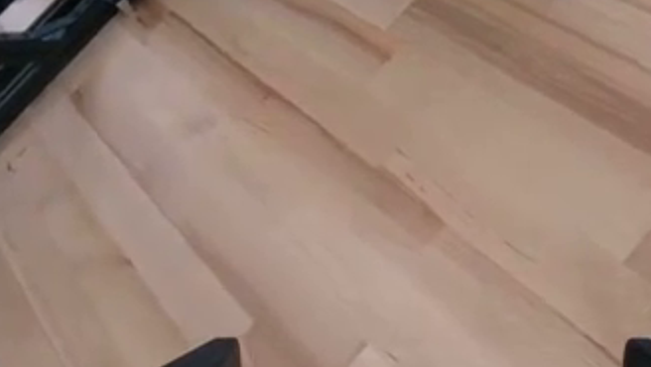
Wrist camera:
How far is point column 479, row 30 from me, looking through this camera, in cm? Answer: 49.1 cm
In this image, which is closer: point column 235, row 58 or point column 449, row 231? Answer: point column 449, row 231
Depth of point column 435, row 328 from the viewer, in cm? Answer: 39.0 cm
I'm wondering how far point column 197, row 131 is from point column 564, row 322. (in cm) Answer: 35.4 cm
which of point column 197, row 131 and point column 564, row 322 does the camera see from farther away Answer: point column 197, row 131
Distance between point column 612, row 229 and point column 479, row 30 please
(in cm) Answer: 19.3 cm
